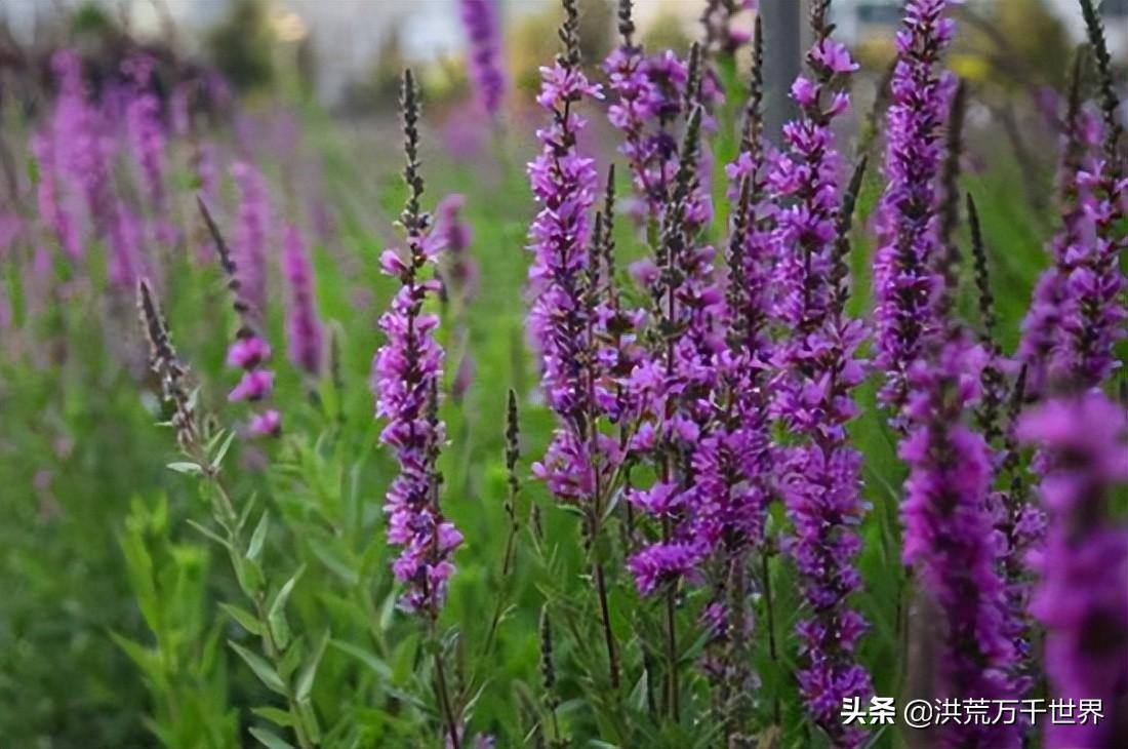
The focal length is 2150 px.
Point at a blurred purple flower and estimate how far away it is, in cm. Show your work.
Position in the image: (251, 236)
Edge pixels: (247, 162), (256, 318)
Apparent size = sqrt((256 - 247)**2 + (318 - 162)**2) = 156 px
Physical size ~ 13.8 cm
Depth = focal length * physical size / apparent size = 2150 * 13.8 / 156 = 190.2 cm
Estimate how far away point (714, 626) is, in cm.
97.7
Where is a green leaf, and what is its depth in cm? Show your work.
Position in the image: (280, 610)
Edge pixels: (279, 646), (301, 565)
Apparent size = sqrt((301 - 279)**2 + (646 - 565)**2) = 84 px
Physical size ~ 4.2 cm
Depth = focal length * physical size / apparent size = 2150 * 4.2 / 84 = 107.5 cm
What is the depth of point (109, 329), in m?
1.899
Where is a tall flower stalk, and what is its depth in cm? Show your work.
Position in the image: (739, 416)
Edge pixels: (728, 742), (756, 26)
Apparent size = sqrt((756 - 728)**2 + (742 - 26)**2) = 717 px
Physical size ~ 32.2 cm
Depth = focal length * physical size / apparent size = 2150 * 32.2 / 717 = 96.6 cm
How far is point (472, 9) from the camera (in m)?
1.849
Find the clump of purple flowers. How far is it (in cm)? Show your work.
Position in the image: (413, 396)
Edge pixels: (408, 71), (421, 613)
Apparent size = sqrt((421 - 408)**2 + (613 - 71)**2) = 542 px
Physical size ~ 24.6 cm
Depth = focal length * physical size / apparent size = 2150 * 24.6 / 542 = 97.6 cm
